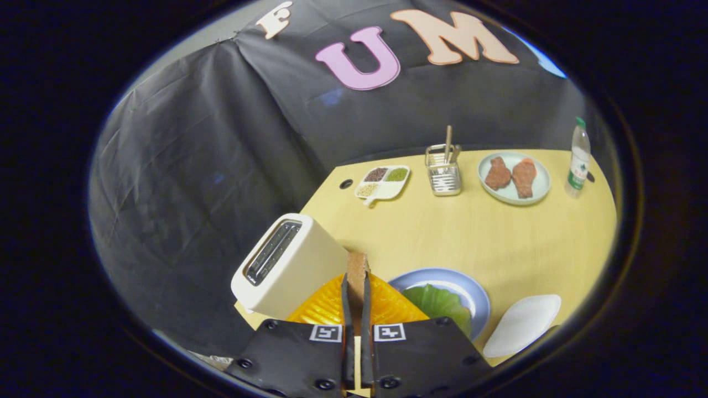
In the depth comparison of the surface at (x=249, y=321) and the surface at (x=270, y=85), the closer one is the surface at (x=249, y=321).
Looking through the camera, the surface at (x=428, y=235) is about 0.35 m away.
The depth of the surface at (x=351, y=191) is 0.59 m.
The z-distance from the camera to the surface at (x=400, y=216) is 0.42 m.
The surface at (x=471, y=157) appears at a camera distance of 0.46 m.
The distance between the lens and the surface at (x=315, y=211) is 0.60 m.
